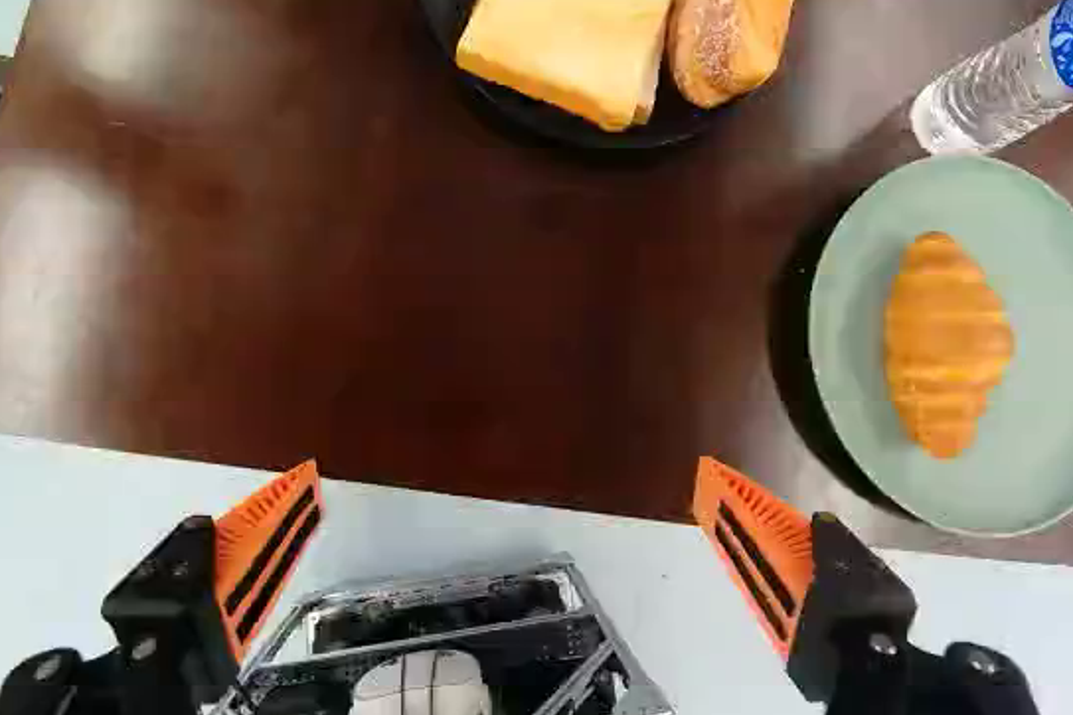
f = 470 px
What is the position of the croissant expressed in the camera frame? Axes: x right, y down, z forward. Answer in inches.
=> (10.6, -0.2, 11.1)
